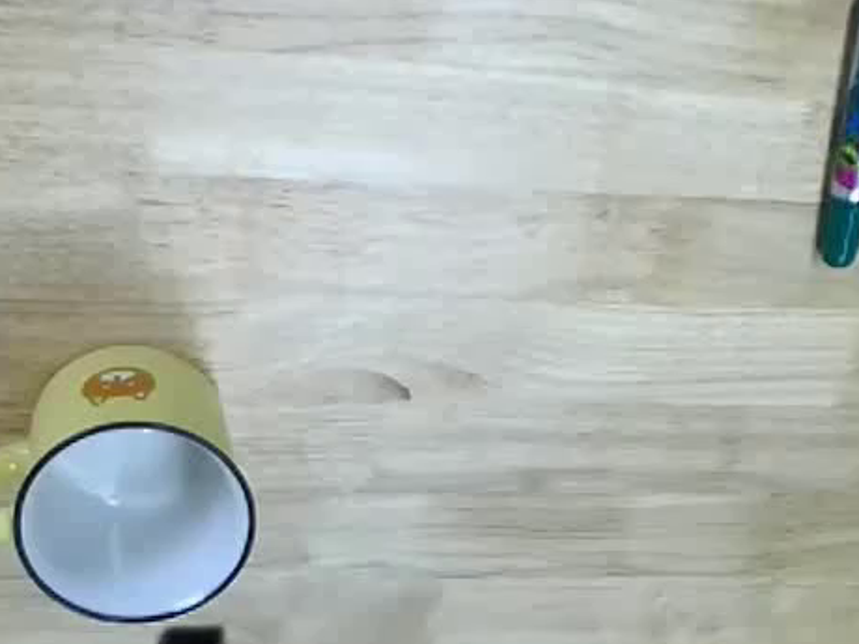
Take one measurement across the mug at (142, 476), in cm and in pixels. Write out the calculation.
Physical size ≈ 10.5 cm
Edge pixels: (35, 582), (219, 402)
Size in pixels = √((219 - 35)² + (582 - 402)²) = 257 px
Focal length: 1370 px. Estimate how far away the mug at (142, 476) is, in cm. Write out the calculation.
Distance from the camera = focal length · physical size / size in pixels = 1370 · 10.5 / 257 = 56.0 cm
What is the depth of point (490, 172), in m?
0.584
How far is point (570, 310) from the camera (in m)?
0.626
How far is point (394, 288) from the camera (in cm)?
60.7
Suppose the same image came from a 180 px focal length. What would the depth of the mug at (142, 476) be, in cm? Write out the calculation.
Distance from the camera = focal length · physical size / size in pixels = 180 · 10.5 / 257 = 7.4 cm
